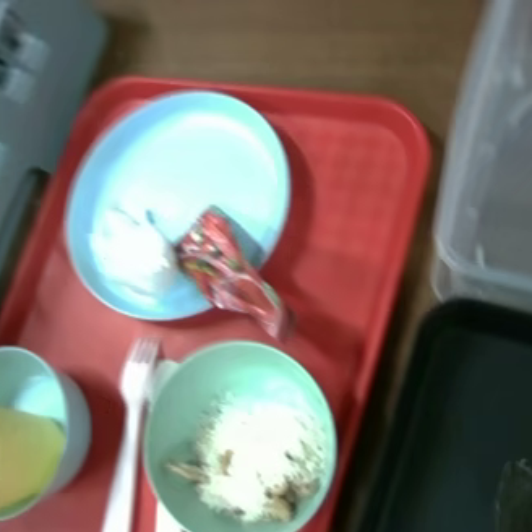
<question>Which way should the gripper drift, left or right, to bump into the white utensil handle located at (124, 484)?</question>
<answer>Left</answer>
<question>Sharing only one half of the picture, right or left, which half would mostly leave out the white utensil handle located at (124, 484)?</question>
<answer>Right</answer>
